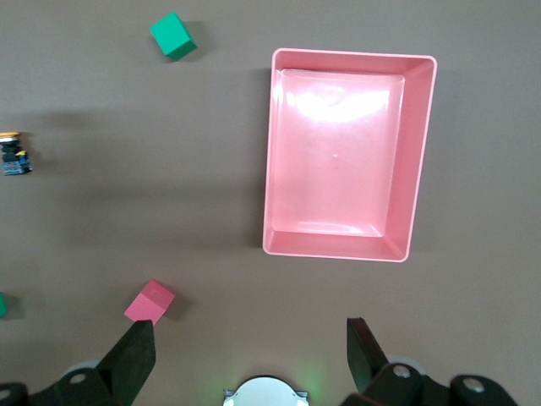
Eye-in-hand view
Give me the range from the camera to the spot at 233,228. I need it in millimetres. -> 644 mm.
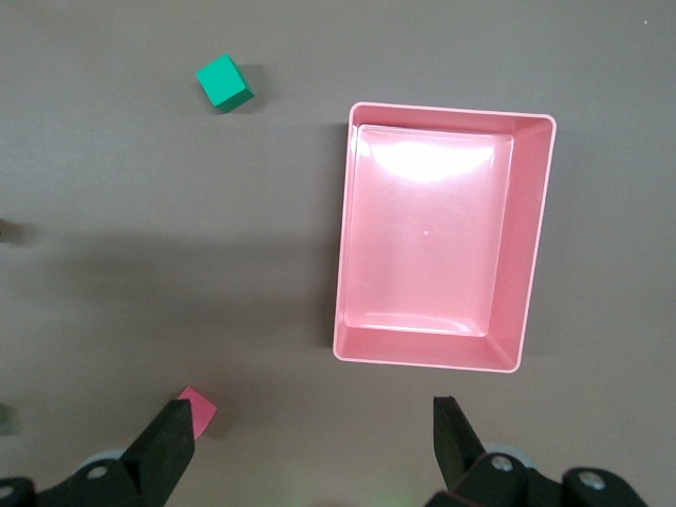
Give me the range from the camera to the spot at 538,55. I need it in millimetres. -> 549 mm.
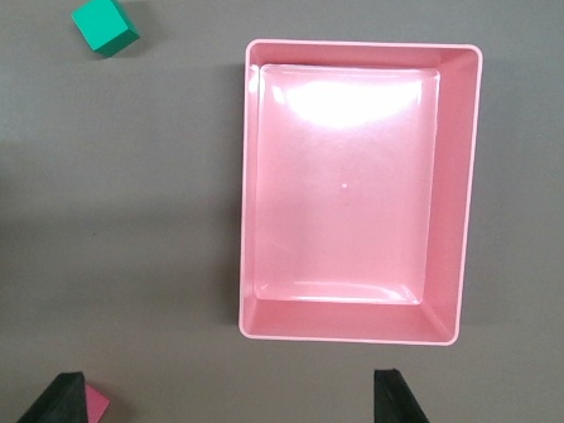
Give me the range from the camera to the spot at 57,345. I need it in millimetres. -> 652 mm.
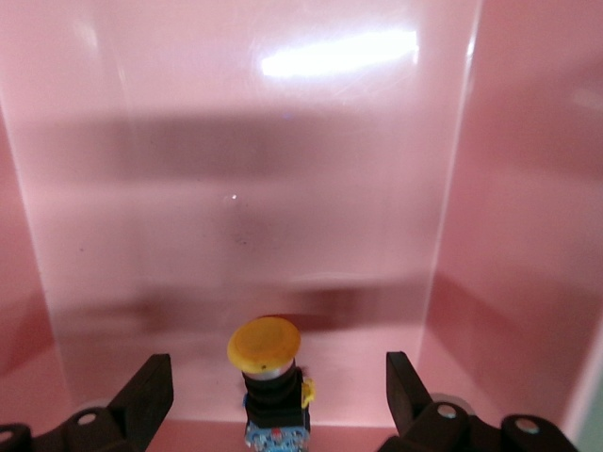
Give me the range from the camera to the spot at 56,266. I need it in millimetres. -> 204 mm.
